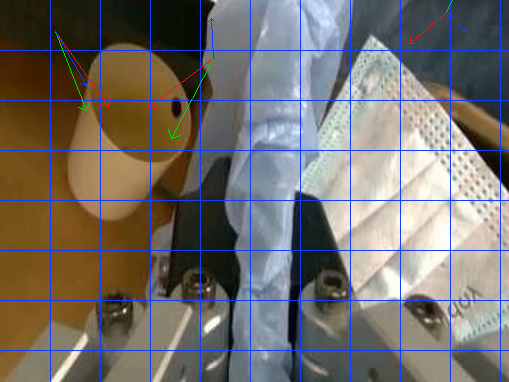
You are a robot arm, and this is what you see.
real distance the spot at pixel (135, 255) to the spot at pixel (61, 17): 45.2 centimeters
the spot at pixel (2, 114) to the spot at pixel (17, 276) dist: 28.5 centimeters
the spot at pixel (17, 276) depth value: 76.9 centimeters
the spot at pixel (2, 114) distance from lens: 86.2 centimeters
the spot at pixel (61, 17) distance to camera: 92.4 centimeters
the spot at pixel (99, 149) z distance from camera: 76.4 centimeters
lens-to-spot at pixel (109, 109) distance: 90.7 centimeters
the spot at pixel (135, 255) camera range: 94.2 centimeters
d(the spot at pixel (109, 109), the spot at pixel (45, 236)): 25.0 centimeters
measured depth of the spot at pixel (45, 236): 83.0 centimeters
